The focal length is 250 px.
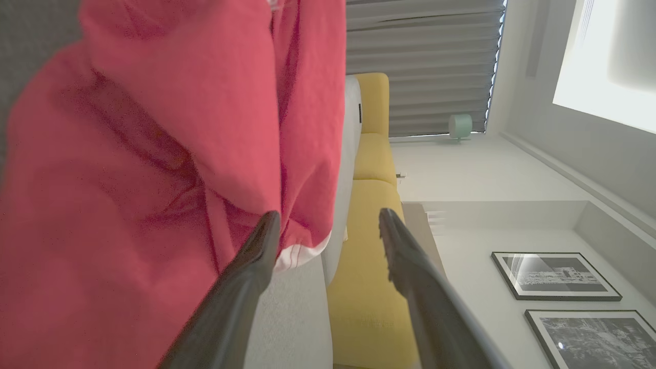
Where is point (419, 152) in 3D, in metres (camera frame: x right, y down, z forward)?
(1.138, -0.536, 3.120)

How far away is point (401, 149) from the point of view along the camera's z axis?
10.765 ft

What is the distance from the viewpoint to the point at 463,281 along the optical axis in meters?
1.673

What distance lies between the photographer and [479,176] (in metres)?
2.411

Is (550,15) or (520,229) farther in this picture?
(550,15)

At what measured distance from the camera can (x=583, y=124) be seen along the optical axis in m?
2.219

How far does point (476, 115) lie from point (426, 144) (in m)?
0.944

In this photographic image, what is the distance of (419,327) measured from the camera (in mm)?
66

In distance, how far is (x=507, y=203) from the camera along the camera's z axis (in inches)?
78.49

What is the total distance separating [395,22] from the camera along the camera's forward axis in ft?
10.238

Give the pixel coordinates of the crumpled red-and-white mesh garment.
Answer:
(128, 178)

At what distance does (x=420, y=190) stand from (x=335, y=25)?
2298mm

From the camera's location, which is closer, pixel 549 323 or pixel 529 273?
pixel 549 323

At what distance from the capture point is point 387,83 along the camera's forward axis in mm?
2783

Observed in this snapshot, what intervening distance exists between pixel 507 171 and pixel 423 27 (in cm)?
208.4

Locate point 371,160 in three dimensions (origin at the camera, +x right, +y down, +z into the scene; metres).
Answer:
(0.365, -0.295, 2.100)

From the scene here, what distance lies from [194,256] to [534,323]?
1.838m

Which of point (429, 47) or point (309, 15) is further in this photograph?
point (429, 47)
